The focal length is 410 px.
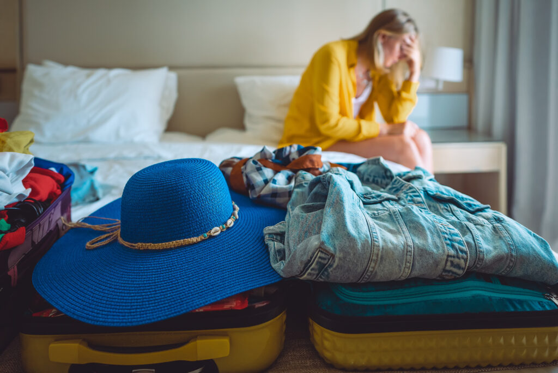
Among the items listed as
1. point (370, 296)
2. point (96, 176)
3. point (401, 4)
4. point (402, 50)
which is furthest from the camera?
point (401, 4)

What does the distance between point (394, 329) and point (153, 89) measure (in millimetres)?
1894

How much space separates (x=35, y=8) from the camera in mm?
2322

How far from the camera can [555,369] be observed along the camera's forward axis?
629 mm

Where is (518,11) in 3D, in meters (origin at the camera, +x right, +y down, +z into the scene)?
(1.23, -0.90, 2.08)

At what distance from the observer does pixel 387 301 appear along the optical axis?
2.06 feet

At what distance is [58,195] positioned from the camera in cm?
93

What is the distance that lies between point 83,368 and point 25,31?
7.86 feet

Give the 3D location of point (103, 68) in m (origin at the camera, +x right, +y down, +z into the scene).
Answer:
(-1.02, -0.69, 2.36)

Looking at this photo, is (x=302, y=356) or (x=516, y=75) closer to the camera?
(x=302, y=356)

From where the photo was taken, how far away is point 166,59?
7.89 feet

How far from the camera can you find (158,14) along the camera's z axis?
2.37m

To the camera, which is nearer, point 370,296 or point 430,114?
point 370,296

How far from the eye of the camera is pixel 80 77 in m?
2.05

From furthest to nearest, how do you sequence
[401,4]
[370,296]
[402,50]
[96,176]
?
[401,4], [402,50], [96,176], [370,296]

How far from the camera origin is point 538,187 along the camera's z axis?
2.03m

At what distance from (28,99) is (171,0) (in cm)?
96

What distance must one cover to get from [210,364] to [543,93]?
2.01 m

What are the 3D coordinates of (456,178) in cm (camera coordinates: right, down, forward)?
(115, -5, 262)

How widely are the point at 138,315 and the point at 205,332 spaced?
0.34 ft

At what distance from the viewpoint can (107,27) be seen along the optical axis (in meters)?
2.36

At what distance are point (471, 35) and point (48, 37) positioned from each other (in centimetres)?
251

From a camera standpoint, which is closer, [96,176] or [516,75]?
[96,176]
